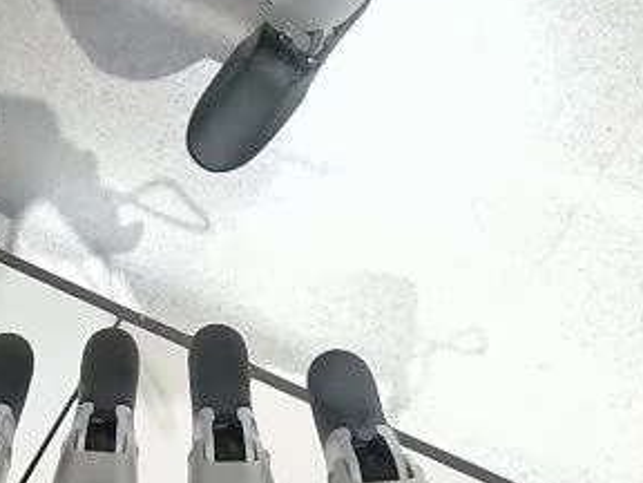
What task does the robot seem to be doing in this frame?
Unclear, hand is open and holding nothing
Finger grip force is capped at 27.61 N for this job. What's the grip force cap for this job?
27.61 N
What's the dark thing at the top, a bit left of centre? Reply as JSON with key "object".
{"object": "black-tipped robot finger or thumb"}
How far does the pale speckled floor near (615, 202) lie from the point of view of this shot, in meters? Round it.
0.62
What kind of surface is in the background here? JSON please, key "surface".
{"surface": "pale speckled surface with a dark line across it"}
